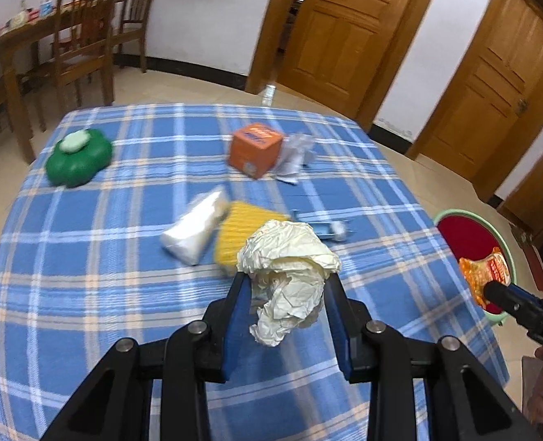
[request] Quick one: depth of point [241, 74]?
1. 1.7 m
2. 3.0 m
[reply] 1. 1.7 m
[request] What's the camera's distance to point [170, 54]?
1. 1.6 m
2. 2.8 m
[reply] 1. 1.6 m
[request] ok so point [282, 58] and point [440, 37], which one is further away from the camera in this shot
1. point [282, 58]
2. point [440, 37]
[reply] 1. point [282, 58]
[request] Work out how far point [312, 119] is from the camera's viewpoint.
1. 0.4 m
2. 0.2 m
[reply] 1. 0.4 m
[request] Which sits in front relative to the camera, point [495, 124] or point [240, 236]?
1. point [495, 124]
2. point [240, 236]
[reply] 2. point [240, 236]
